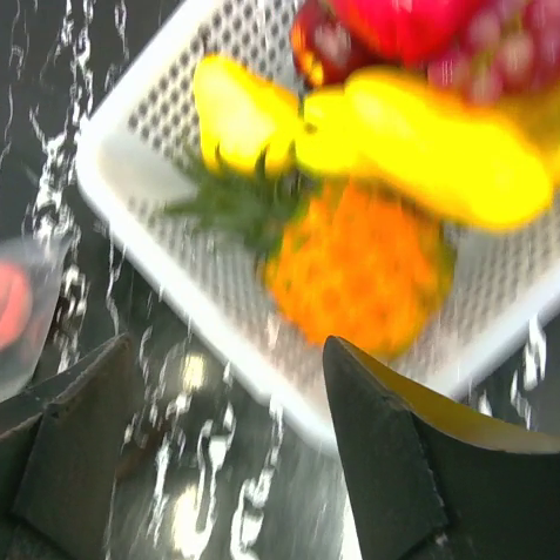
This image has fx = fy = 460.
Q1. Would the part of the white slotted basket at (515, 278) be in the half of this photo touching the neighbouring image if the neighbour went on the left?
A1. No.

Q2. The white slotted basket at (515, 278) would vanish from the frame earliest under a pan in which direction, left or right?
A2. Left.

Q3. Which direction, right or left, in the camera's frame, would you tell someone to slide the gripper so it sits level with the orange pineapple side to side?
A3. Right.

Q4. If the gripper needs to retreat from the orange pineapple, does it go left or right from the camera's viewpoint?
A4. Left.

